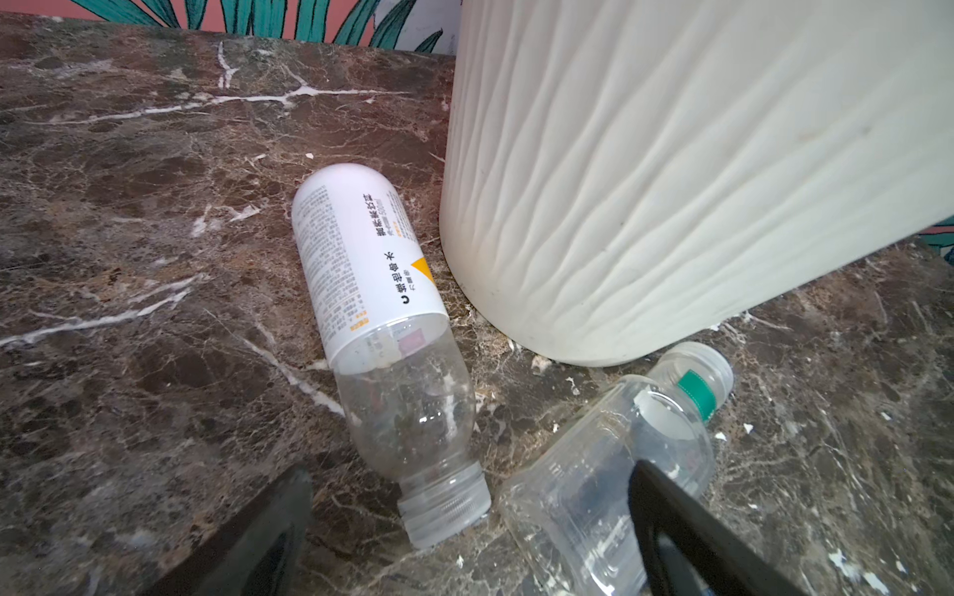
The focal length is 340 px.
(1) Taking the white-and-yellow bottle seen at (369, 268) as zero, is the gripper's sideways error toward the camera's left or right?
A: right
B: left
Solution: A
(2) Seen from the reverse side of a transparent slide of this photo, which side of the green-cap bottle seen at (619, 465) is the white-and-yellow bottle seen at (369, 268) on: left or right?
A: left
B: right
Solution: B
